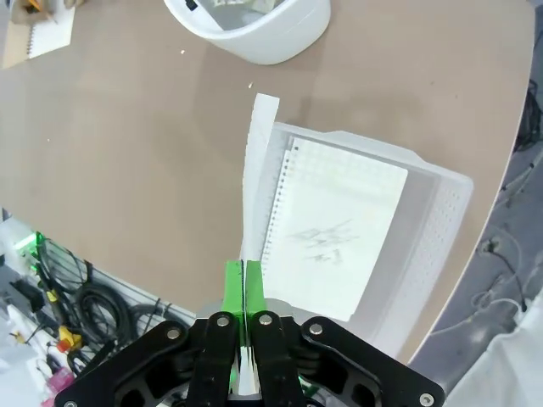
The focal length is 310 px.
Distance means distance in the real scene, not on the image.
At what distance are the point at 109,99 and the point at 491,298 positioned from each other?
65.40 inches

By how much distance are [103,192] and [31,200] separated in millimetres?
246

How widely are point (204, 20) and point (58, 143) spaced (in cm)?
40.5

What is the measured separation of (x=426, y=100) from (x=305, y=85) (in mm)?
144

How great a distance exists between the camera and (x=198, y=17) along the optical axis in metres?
0.22

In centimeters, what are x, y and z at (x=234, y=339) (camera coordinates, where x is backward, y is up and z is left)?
(-9.3, -4.2, 1.2)

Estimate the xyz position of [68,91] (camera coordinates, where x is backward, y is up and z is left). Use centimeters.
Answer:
(-42.1, 20.3, 34.9)

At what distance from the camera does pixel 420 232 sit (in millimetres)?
353

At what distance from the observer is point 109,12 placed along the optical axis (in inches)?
14.35

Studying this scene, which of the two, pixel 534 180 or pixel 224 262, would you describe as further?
pixel 534 180

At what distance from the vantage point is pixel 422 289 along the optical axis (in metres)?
0.30

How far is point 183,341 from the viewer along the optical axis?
0.302 ft

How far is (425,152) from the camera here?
32.8 cm

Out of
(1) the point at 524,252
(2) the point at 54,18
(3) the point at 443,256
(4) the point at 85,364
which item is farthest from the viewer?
(1) the point at 524,252

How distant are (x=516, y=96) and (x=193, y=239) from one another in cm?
48.2

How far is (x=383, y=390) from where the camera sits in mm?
72

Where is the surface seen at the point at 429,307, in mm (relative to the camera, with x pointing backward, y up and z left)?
(-379, -136, -222)

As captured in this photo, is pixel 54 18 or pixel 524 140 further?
pixel 524 140

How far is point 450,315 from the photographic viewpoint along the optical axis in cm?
127.8

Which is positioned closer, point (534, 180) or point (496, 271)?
point (534, 180)

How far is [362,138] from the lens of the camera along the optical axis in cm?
27.1

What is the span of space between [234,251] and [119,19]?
39.6 cm

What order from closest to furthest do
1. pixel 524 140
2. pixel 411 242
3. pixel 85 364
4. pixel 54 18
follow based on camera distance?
pixel 411 242
pixel 54 18
pixel 85 364
pixel 524 140
